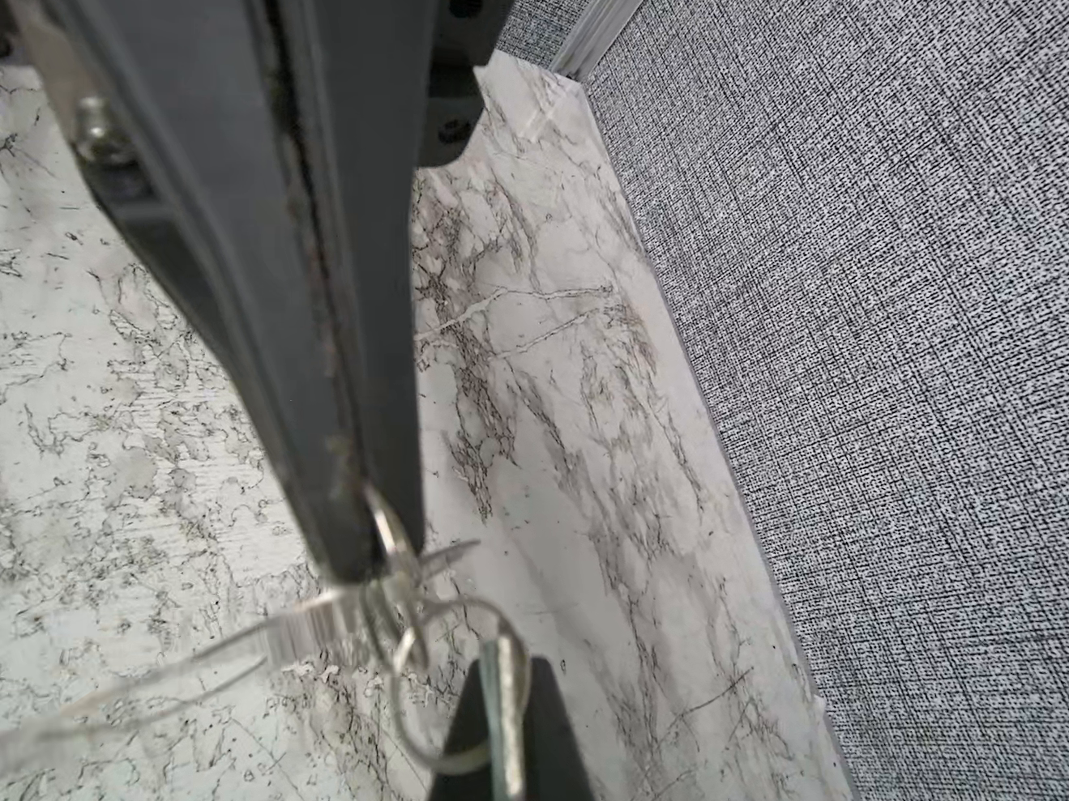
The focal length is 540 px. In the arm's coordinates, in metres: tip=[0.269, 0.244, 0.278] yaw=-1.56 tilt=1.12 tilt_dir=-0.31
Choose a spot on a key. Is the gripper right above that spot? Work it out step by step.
Key: pixel (510, 754)
Spot straight below the gripper: (230, 723)
Gap right in the picture ≈ -0.011 m (measured parallel to the ground, though from here the point appears right of the landing spot)
Gap up in the picture ≈ -0.008 m
Picture right, in the arm's axes = (cos(yaw), sin(yaw)) = (cos(-1.56), sin(-1.56)) = (0.011, -1.000)
Picture up, in the arm's axes = (-sin(yaw), cos(yaw)) = (1.000, 0.011)
Move = gap right × picture right + gap up × picture up = -0.011 × (0.011, -1.000) + (-0.008) × (1.000, 0.011) = (-0.008, 0.011) m
New position = tip + move = (0.269, 0.244) + (-0.008, 0.011) = (0.261, 0.255) m
Length of the move = √((-0.008)² + 0.011²) = 0.014 m
Lined up (within 0.02 m)? 0.014 < 0.02, so yes
